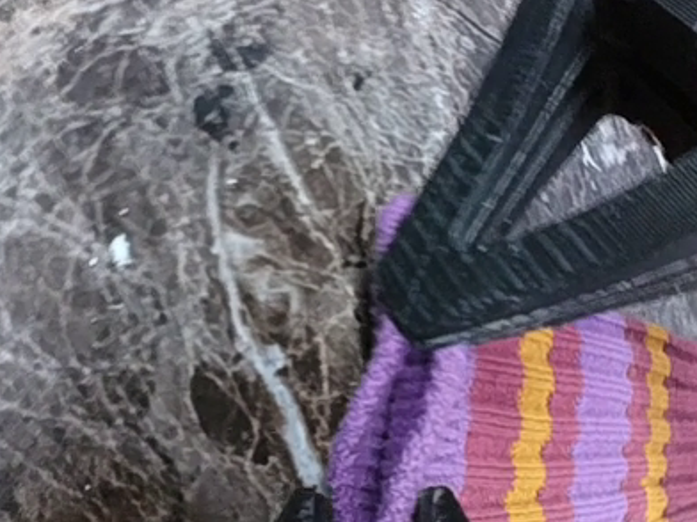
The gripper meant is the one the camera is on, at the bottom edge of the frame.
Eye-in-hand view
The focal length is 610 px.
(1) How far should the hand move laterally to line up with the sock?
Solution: Right by 5.6 cm
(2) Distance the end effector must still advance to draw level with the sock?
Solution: 3.4 cm
